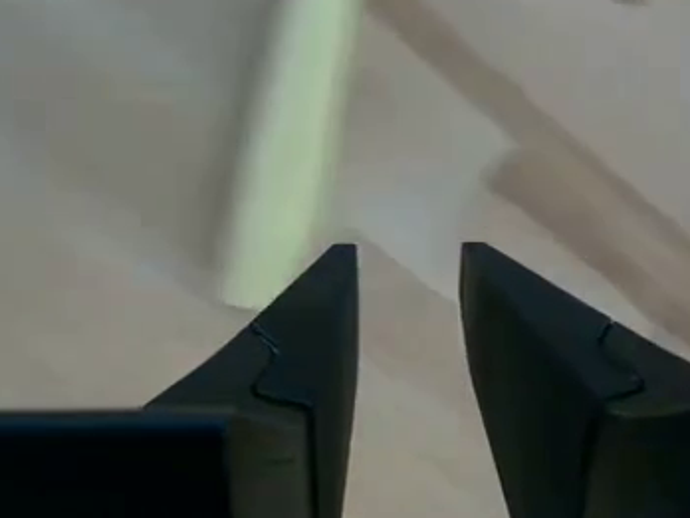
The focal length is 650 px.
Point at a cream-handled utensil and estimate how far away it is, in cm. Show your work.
Position in the image: (300, 72)
Endpoints: (267, 51), (349, 67)
Span in the image = √((349 - 267)² + (67 - 51)²) = 84 px
Actual span ≈ 2.0 cm
Depth = focal length · actual span / span in the image = 650 · 2.0 / 84 = 15.5 cm
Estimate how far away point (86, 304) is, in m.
0.158
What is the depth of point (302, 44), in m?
0.152
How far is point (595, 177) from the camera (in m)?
0.178
